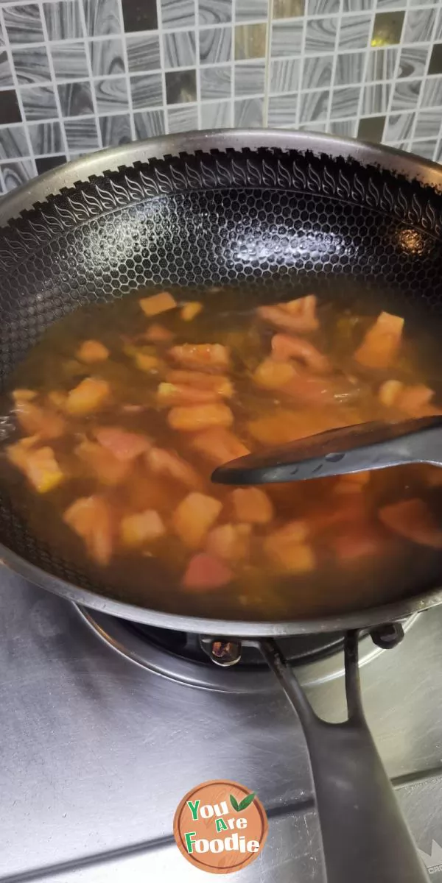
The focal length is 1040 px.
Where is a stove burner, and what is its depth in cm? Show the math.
Pixel: (239, 675)
Endpoints: (82, 617), (381, 652)
Apparent size = √((381 − 82)² + (652 − 617)²) = 301 px
Actual size ≈ 18.9 cm
Depth = focal length × actual size / apparent size = 1040 × 18.9 / 301 = 65.3 cm
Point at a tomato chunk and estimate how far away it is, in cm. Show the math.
Pixel: (93, 526)
Endpoints: (80, 497), (107, 564)
Apparent size = √((107 − 80)² + (564 − 497)²) = 72 px
Actual size ≈ 4.5 cm
Depth = focal length × actual size / apparent size = 1040 × 4.5 / 72 = 65.0 cm
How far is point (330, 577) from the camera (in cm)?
62.2
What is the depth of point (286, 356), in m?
0.767
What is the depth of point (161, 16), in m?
0.815
